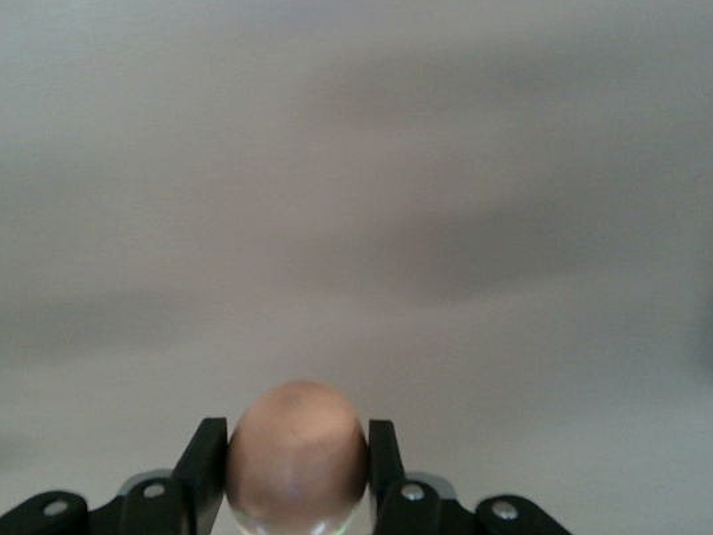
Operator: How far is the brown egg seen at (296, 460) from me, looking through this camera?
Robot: 0.137 m
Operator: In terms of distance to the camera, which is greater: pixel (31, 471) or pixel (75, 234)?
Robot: Pixel (31, 471)
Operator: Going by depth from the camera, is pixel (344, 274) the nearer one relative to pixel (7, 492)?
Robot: Yes
